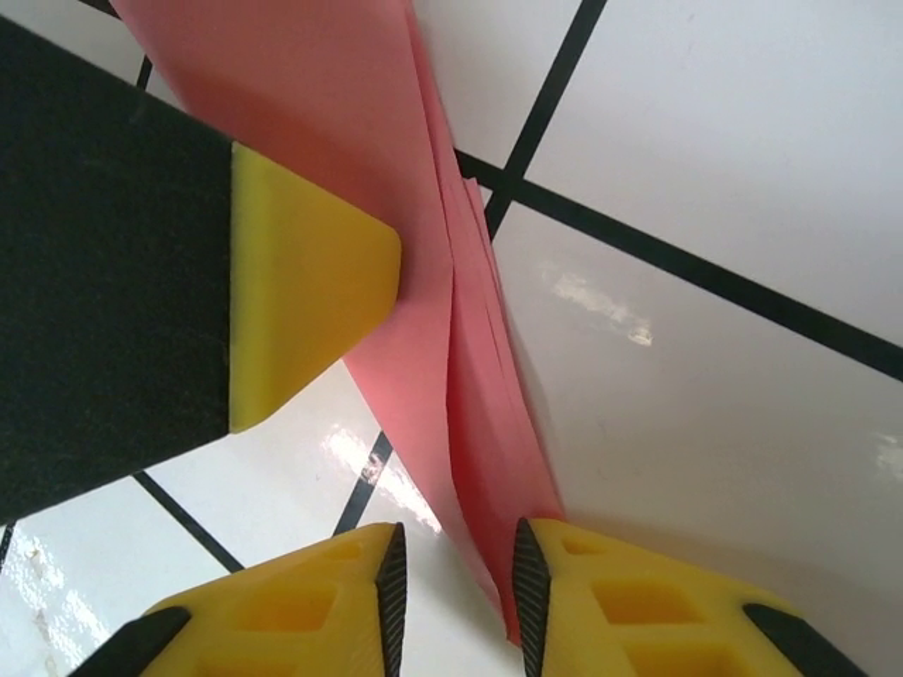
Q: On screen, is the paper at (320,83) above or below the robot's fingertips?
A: above
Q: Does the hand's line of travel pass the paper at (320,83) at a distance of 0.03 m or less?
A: nope
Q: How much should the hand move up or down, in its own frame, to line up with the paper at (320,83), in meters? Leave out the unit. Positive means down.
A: -0.07
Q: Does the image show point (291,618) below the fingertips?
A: yep
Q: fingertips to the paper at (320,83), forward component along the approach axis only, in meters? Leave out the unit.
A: 0.05
